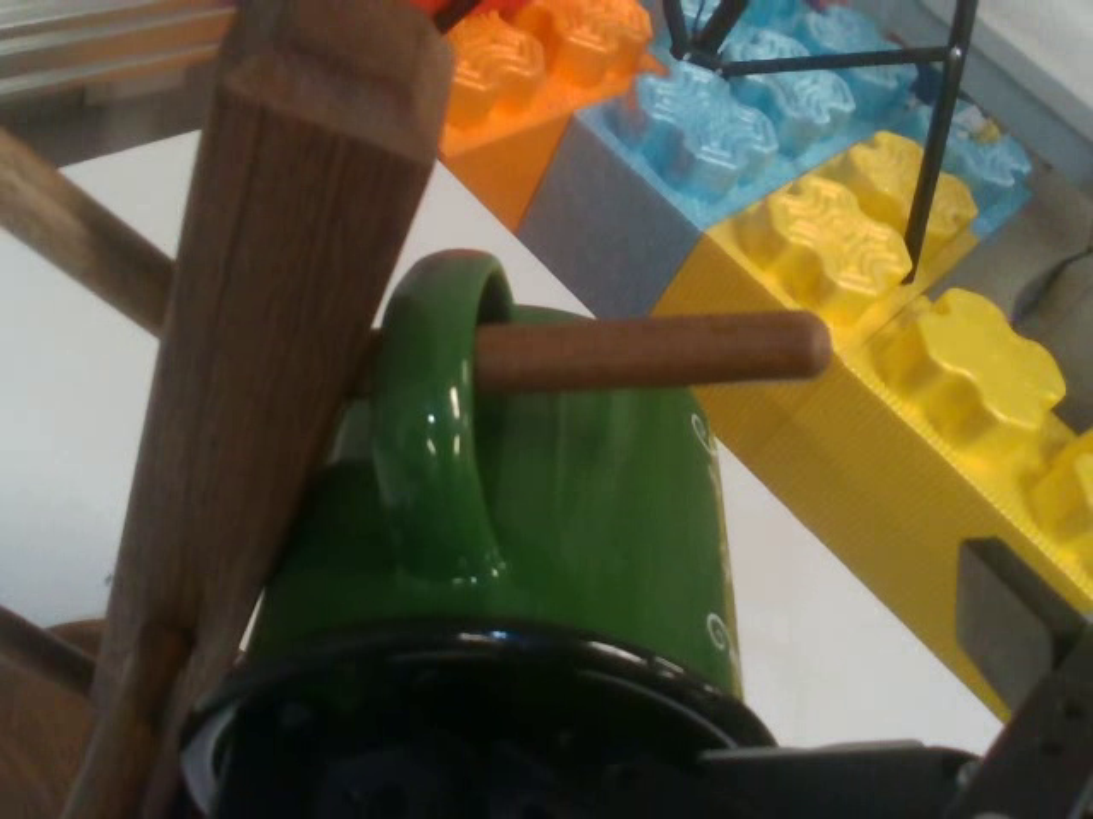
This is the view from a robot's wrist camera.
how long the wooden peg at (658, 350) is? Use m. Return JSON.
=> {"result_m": 0.044}
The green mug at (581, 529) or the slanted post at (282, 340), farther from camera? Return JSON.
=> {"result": "green mug"}
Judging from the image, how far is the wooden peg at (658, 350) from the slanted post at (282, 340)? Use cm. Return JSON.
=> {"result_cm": 4.5}
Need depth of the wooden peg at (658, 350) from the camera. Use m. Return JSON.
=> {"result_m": 0.129}
